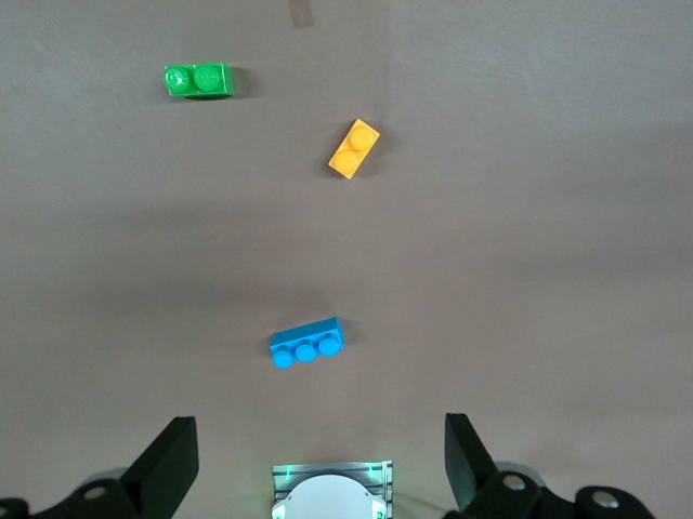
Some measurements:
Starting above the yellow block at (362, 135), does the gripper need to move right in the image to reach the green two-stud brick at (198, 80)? no
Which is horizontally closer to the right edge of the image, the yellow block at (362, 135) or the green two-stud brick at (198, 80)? the yellow block
